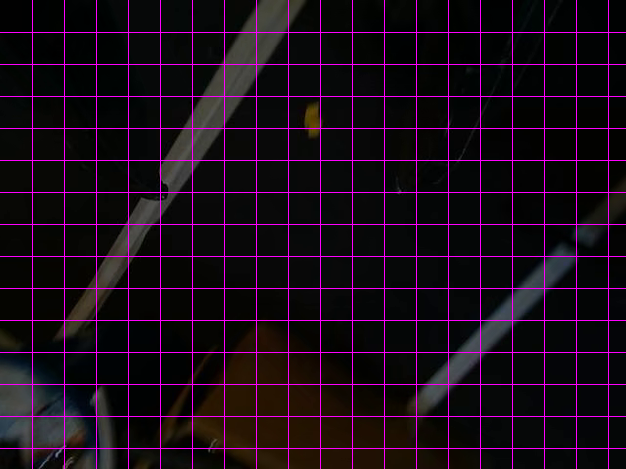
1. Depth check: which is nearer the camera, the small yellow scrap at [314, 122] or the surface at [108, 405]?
the surface at [108, 405]
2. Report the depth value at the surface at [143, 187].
94 mm
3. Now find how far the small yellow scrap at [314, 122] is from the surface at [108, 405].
430 mm
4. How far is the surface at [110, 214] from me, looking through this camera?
621 mm
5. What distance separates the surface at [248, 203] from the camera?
584 mm
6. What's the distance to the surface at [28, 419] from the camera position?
469 mm
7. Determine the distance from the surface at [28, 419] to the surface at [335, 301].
413 mm
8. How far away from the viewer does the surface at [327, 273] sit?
593 mm
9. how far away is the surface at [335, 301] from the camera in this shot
602 mm
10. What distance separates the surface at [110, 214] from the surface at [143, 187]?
597 mm
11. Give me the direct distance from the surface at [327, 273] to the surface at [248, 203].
155 mm
